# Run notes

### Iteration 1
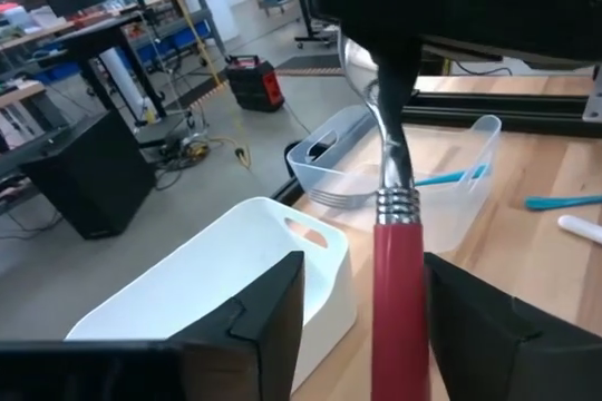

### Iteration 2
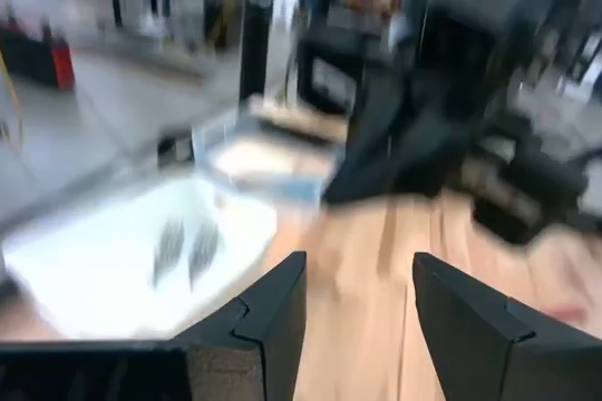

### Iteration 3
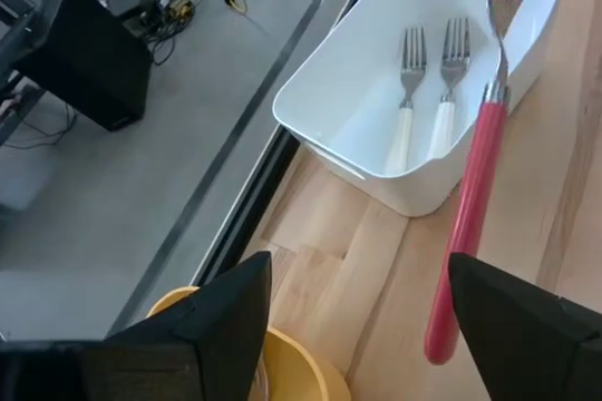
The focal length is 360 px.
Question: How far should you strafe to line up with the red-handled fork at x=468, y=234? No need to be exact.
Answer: Right 41 mm

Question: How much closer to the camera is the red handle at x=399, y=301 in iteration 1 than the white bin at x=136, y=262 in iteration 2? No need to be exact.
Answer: 292 mm

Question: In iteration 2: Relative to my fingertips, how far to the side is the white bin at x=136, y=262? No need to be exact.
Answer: Left 217 mm

